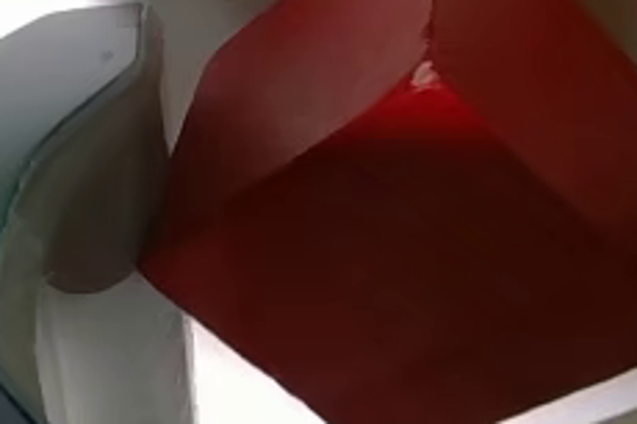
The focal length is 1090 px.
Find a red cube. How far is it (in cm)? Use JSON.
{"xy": [425, 214], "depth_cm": 9.9}
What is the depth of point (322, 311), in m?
0.11
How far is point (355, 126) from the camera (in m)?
0.10
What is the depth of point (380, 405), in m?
0.12
